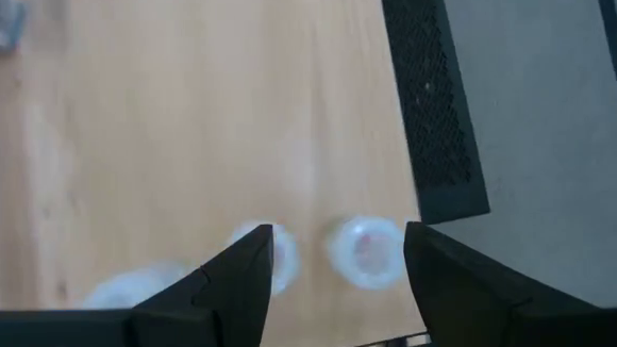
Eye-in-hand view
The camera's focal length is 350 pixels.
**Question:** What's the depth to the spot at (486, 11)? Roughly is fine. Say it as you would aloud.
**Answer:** One thousand one hundred sixty-one millimetres

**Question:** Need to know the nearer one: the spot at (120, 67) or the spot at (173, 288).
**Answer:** The spot at (173, 288)

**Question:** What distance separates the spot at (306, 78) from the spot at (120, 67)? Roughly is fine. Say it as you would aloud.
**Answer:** Two hundred thirty-nine millimetres

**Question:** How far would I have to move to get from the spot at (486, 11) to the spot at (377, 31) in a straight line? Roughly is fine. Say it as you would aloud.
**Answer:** One thousand one hundred sixty-eight millimetres

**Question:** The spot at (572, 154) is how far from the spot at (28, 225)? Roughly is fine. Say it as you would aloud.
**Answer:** One thousand four hundred three millimetres

